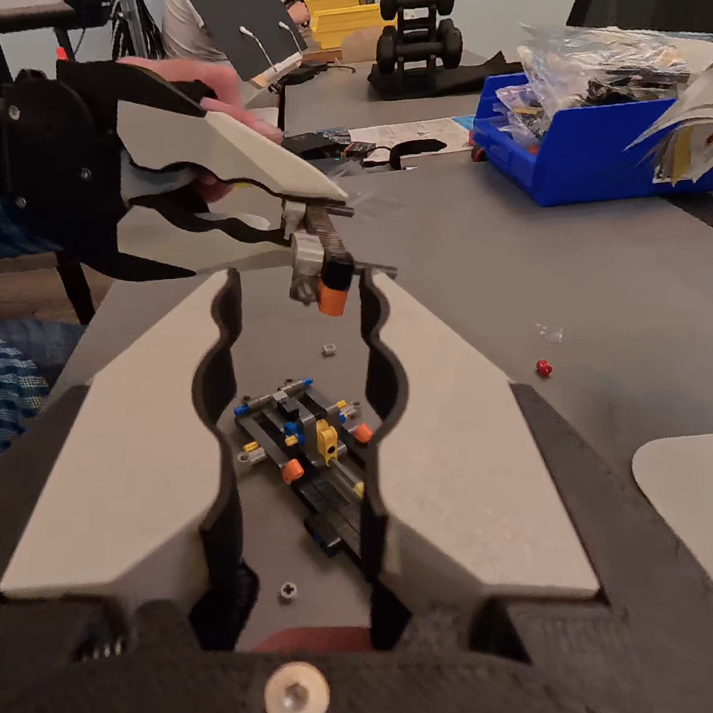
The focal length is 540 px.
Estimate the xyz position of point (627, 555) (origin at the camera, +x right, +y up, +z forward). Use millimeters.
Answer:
(33, -24, 72)

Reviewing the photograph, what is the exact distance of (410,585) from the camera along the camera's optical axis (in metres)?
0.07

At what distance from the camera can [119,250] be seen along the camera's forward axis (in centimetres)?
23.6

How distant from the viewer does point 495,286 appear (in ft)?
1.53

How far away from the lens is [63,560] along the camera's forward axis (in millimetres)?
63

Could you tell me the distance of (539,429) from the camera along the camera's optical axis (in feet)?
0.29

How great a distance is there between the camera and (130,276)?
0.787 ft

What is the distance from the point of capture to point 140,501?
0.233 feet

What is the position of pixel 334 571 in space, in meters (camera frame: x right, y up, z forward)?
(-0.013, -0.098, 0.257)

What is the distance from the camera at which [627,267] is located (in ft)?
1.57

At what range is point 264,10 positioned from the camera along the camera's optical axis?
1060 mm
